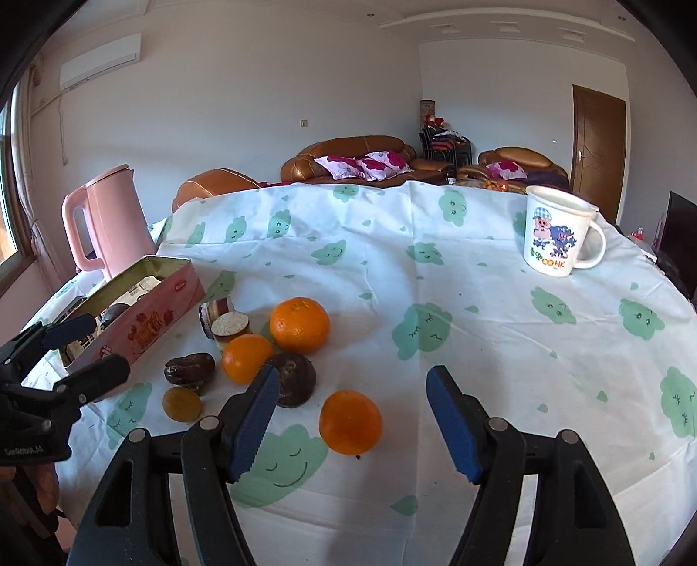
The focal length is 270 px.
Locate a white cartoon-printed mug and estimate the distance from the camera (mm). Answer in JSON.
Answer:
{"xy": [556, 235], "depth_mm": 238}

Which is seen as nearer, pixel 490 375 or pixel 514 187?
pixel 490 375

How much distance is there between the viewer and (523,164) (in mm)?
2761

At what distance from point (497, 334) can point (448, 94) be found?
4850 mm

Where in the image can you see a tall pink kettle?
[107, 222]

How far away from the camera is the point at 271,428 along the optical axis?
0.153 metres

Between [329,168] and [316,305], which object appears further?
[329,168]

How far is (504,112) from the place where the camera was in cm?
280.8

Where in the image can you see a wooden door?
(599, 148)

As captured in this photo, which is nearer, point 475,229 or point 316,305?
point 316,305

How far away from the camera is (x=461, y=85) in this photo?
3.017m

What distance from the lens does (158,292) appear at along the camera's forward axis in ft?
0.754

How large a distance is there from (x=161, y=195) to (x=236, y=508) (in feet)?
8.427

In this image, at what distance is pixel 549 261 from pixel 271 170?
2.816 meters

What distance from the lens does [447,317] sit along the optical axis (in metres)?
0.220

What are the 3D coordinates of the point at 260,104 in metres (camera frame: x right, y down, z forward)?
(-0.933, -1.994, 2.070)

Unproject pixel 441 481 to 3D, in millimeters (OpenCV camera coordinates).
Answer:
(48, 98, 114)

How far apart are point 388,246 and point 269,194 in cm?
26.3

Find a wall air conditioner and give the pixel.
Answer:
(103,59)

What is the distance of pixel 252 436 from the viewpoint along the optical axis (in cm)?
7.6

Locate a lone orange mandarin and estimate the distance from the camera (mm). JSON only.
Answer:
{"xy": [351, 422], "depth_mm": 126}

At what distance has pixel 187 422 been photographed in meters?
0.151
